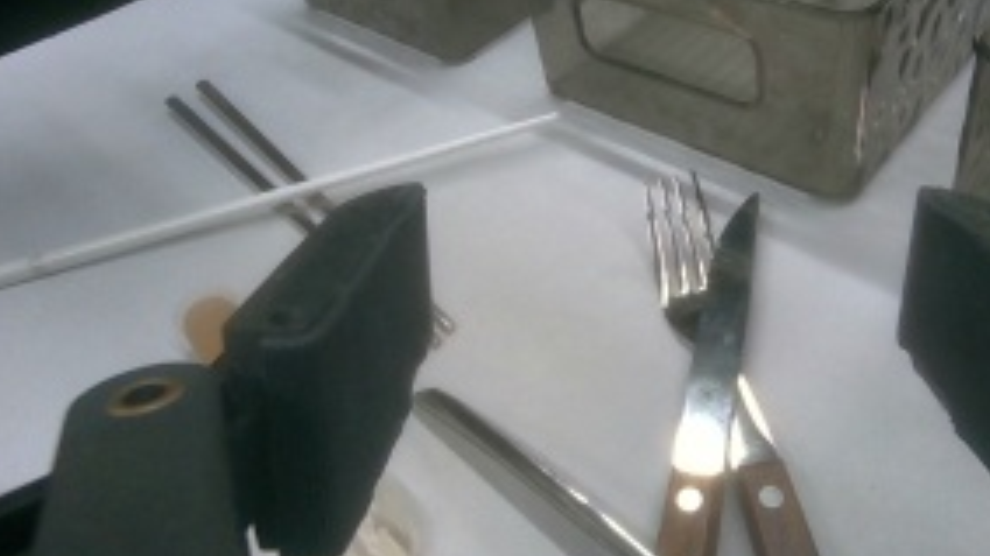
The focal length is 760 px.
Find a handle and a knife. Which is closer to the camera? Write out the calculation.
Handle: at (781, 543), depth ≈ 17.4 cm
Knife: at (697, 452), depth ≈ 19.6 cm
Comparison: 17.4 < 19.6
Answer: handle
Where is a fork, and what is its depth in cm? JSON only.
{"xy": [676, 218], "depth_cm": 27.7}
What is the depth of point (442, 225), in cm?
29.1
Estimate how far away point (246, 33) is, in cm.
44.4
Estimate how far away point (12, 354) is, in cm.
27.0
